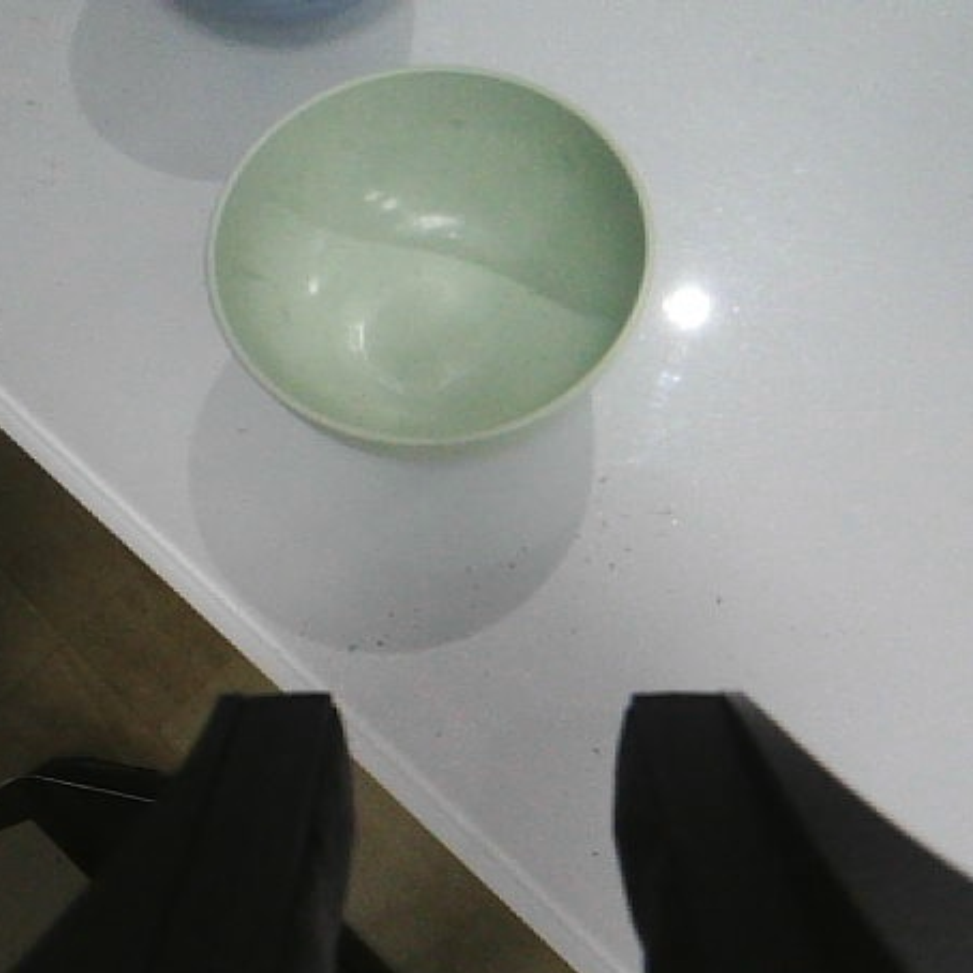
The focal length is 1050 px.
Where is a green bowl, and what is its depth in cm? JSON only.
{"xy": [429, 241], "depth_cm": 36.8}
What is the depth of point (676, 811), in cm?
9.1
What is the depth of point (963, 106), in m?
0.410
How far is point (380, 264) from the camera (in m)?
0.365
